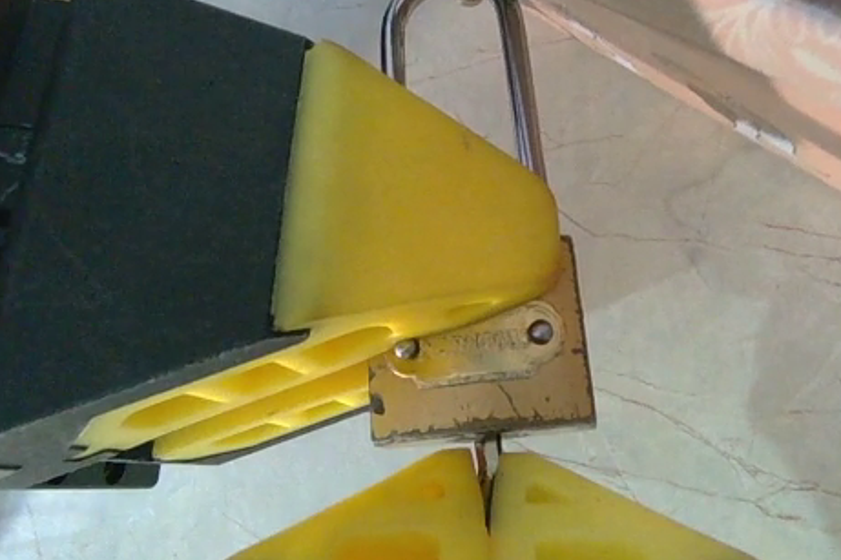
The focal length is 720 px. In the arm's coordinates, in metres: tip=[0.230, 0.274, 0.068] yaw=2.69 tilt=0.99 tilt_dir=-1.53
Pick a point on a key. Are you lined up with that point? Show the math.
Key: at (486, 460)
Going straight down, the gripper lands at: (666, 494)
Error right in the picture ≈ 0.004 m
Error up in the picture ≈ 0.004 m
Picture right, in the arm's axes = (cos(yaw), sin(yaw)) = (cos(2.69), sin(2.69)) = (-0.900, 0.436)
Picture up, in the arm's axes = (-sin(yaw), cos(yaw)) = (-0.436, -0.900)
Move = error right · picture right + error up · picture up = 0.004 · (-0.900, 0.436) + 0.004 · (-0.436, -0.900) = (-0.005, -0.002) m
New position = tip + move = (0.230, 0.274) + (-0.005, -0.002) = (0.225, 0.272) m
Length of the move = √((-0.005)² + (-0.002)²) = 0.005 m
Lined up (within 0.02 m)? 0.005 < 0.02, so yes
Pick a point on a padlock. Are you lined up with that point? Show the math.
Padlock: at (484, 365)
Going straight down, the gripper lands at: (666, 494)
Error right in the picture ≈ 0.004 m
Error up in the picture ≈ 0.015 m
Picture right, in the arm's axes = (cos(yaw), sin(yaw)) = (cos(2.69), sin(2.69)) = (-0.900, 0.436)
Picture up, in the arm's axes = (-sin(yaw), cos(yaw)) = (-0.436, -0.900)
Move = error right · picture right + error up · picture up = 0.004 · (-0.900, 0.436) + 0.015 · (-0.436, -0.900) = (-0.010, -0.012) m
New position = tip + move = (0.230, 0.274) + (-0.010, -0.012) = (0.220, 0.262) m
Length of the move = √((-0.010)² + (-0.012)²) = 0.016 m
Lined up (within 0.02 m)? 0.016 < 0.02, so yes
